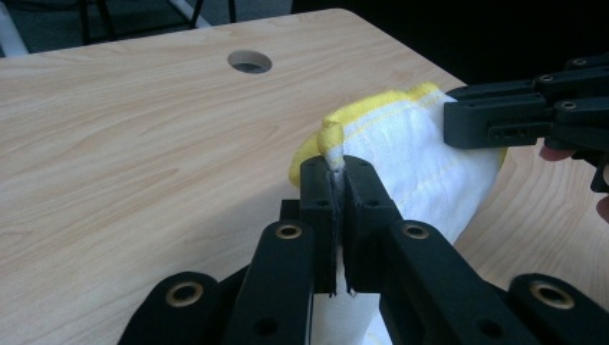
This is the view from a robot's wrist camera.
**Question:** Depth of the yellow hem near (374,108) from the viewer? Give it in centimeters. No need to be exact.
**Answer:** 12

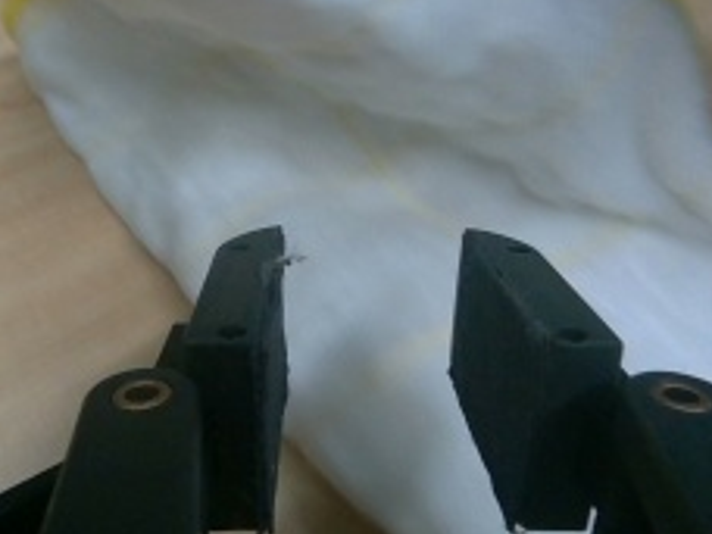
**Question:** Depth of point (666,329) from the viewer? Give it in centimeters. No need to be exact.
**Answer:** 12

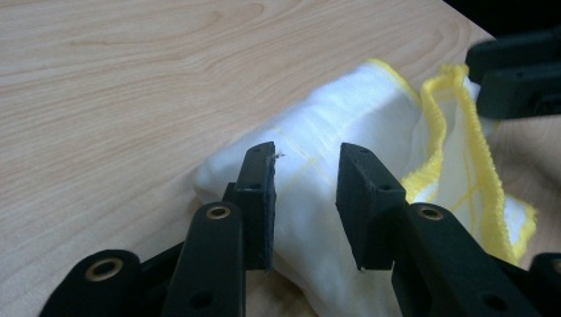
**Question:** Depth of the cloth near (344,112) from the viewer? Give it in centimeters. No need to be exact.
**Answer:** 14

